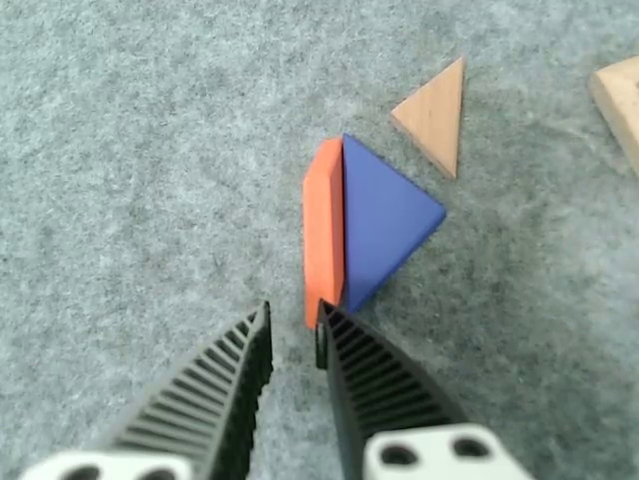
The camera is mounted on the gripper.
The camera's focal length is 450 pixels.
How much distance lies between the spot at pixel (186, 109) and the spot at pixel (364, 52), point to point?
(A) 0.8 inches
(B) 1.2 inches
(C) 2.9 inches
(D) 1.8 inches
(C) 2.9 inches
please estimate depth for the spot at pixel (161, 418)
(A) 3.4 inches
(B) 1.5 inches
(C) 5.1 inches
(D) 2.2 inches
(A) 3.4 inches
What is the Euclidean distance between the spot at pixel (27, 208) and the spot at pixel (354, 245)?
(A) 5.4 inches
(B) 1.4 inches
(C) 10.4 inches
(D) 2.8 inches
(A) 5.4 inches
Estimate depth: the spot at pixel (354, 245).
(A) 15.2 inches
(B) 9.4 inches
(C) 5.8 inches
(C) 5.8 inches
How far from the camera would you say the spot at pixel (59, 323) is?
(A) 11.0 inches
(B) 4.2 inches
(C) 6.8 inches
(D) 2.6 inches
(C) 6.8 inches
Estimate the camera's range to the spot at pixel (186, 109).
(A) 32.9 inches
(B) 7.2 inches
(C) 15.4 inches
(B) 7.2 inches
What's the distance to the spot at pixel (346, 135) from the camera position?
(A) 6.1 inches
(B) 9.3 inches
(A) 6.1 inches
